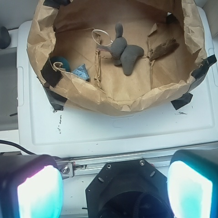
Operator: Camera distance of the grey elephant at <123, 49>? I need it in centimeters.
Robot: ~27.6 cm
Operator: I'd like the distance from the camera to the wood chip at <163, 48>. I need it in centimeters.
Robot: ~28.4 cm
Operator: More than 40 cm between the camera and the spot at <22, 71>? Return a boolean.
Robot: False
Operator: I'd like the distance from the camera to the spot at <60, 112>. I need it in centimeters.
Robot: ~29.3 cm
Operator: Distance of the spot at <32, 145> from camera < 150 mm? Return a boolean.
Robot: False
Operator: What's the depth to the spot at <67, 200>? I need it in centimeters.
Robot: ~27.4 cm
